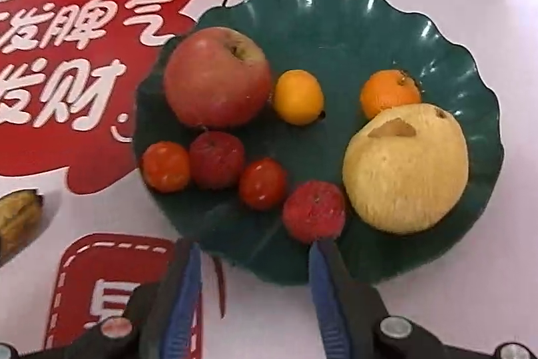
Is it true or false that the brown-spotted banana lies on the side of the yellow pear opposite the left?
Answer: false
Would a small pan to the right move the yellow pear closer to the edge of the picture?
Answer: no
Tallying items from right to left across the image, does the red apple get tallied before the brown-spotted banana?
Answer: yes
